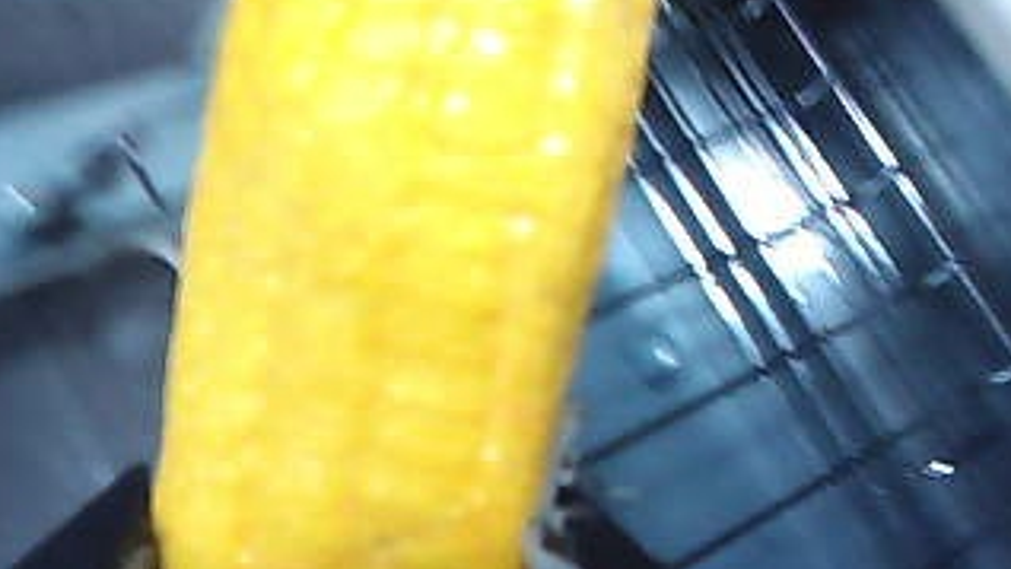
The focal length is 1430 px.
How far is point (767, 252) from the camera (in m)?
0.335
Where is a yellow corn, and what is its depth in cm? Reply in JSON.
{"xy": [427, 87], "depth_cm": 10.5}
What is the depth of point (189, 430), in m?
0.115
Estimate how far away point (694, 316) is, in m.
0.326
